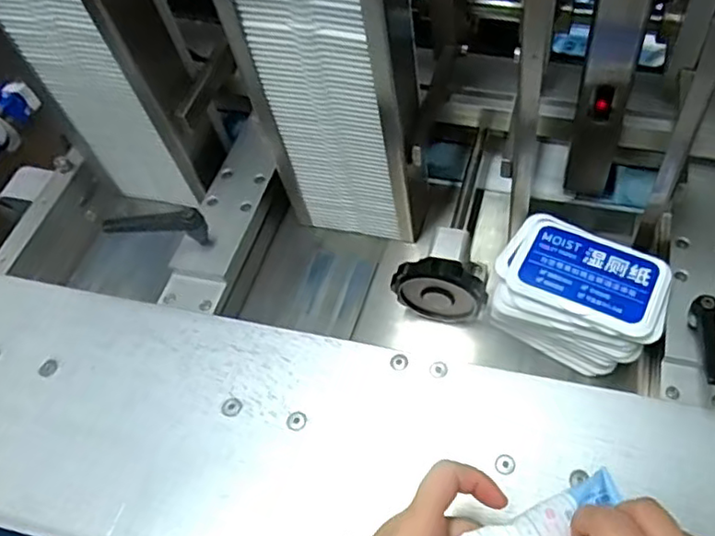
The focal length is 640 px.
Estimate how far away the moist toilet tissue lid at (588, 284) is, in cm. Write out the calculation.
Edge pixels: (510, 243), (664, 303)
Real size ≈ 12.4 cm
Size in pixels = √((664 - 510)² + (303 - 243)²) = 165 px
Depth = focal length × real size / size in pixels = 640 × 12.4 / 165 = 48.1 cm
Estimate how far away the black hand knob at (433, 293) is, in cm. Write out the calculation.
Edge pixels: (391, 279), (486, 298)
Real size ≈ 7.7 cm
Size in pixels = √((486 - 391)² + (298 - 279)²) = 97 px
Depth = focal length × real size / size in pixels = 640 × 7.7 / 97 = 50.8 cm
